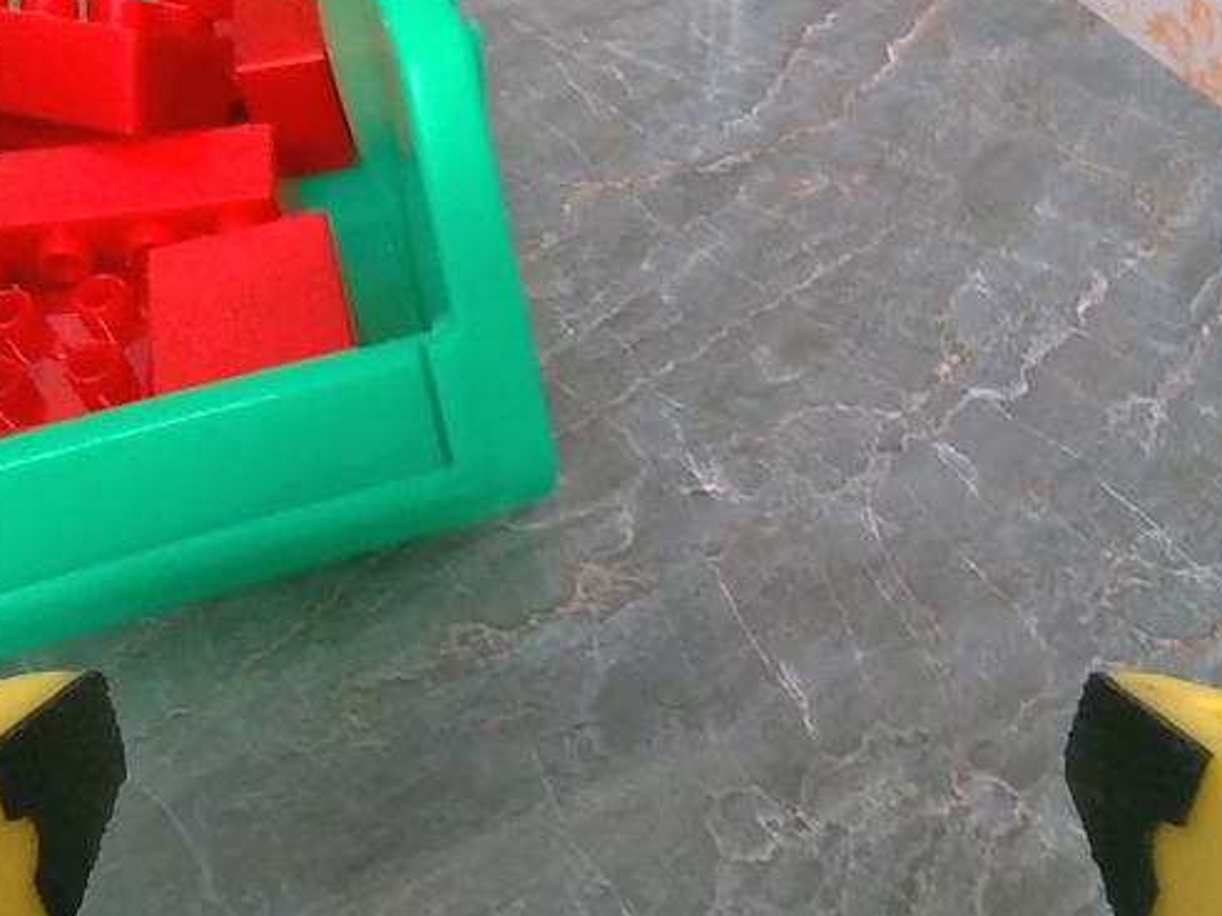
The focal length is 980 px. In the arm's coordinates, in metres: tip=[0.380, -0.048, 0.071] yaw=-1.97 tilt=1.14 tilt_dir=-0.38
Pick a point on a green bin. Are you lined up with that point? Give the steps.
Green bin: at (158, 499)
Where the gripper would land if lowered straight down: (612, 860)
Error right in the image ≈ -0.058 m
Error up in the image ≈ 0.034 m
Image right, in the arm's axes = (cos(yaw), sin(yaw)) = (cos(-1.97), sin(-1.97)) = (-0.389, -0.921)
Image up, in the arm's axes = (-sin(yaw), cos(yaw)) = (0.921, -0.389)
Move = error right * image right + error up * image up = -0.058 * (-0.389, -0.921) + 0.034 * (0.921, -0.389) = (0.054, 0.040) m
New position = tip + move = (0.380, -0.048) + (0.054, 0.040) = (0.434, -0.008) m
Distance to move = sqrt(0.054^2 + 0.040^2) = 0.067 m
Lined up (within 0.02 m)? 0.067 >= 0.02, so no
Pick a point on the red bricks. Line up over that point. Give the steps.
Red bricks: at (98, 212)
Where the gripper would land if lowered straight down: (612, 860)
Error right in the image ≈ -0.090 m
Error up in the image ≈ 0.099 m
Image right, in the arm's axes = (cos(yaw), sin(yaw)) = (cos(-1.97), sin(-1.97)) = (-0.389, -0.921)
Image up, in the arm's axes = (-sin(yaw), cos(yaw)) = (0.921, -0.389)
Move = error right * image right + error up * image up = -0.090 * (-0.389, -0.921) + 0.099 * (0.921, -0.389) = (0.126, 0.044) m
New position = tip + move = (0.380, -0.048) + (0.126, 0.044) = (0.506, -0.004) m
Distance to move = sqrt(0.126^2 + 0.044^2) = 0.133 m
Lined up before the move (within 0.02 m)? 0.133 >= 0.02, so no
